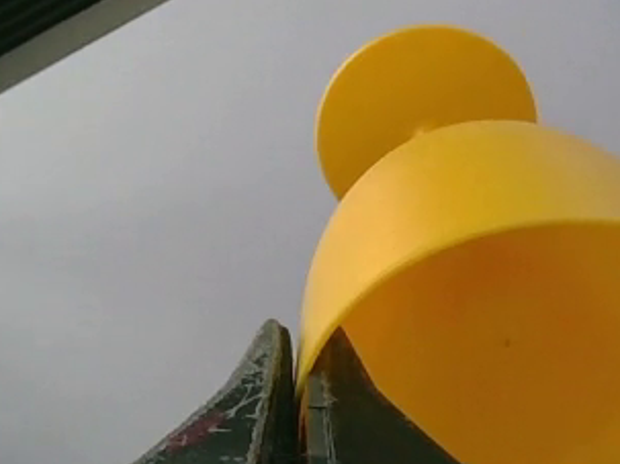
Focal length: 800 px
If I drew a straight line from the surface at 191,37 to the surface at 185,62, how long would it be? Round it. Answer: 3cm
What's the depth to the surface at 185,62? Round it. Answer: 93cm
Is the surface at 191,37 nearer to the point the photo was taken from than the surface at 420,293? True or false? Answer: false
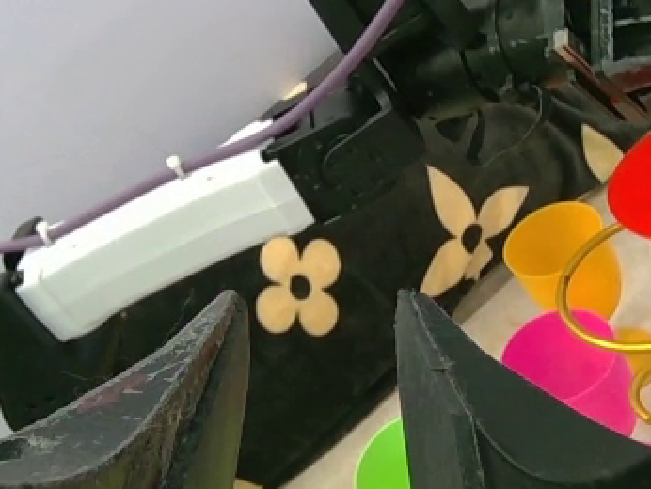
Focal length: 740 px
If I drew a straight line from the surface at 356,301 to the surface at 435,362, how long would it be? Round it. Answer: 67cm
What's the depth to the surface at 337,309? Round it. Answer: 77cm
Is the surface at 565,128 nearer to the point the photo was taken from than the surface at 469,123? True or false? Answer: false
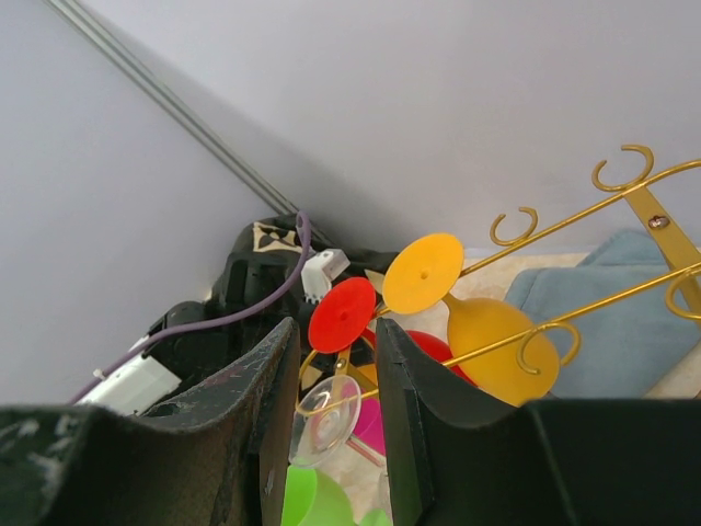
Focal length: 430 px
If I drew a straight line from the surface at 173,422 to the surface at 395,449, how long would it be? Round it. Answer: 5cm
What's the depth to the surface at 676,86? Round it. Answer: 42cm
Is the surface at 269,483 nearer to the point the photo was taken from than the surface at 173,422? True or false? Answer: false
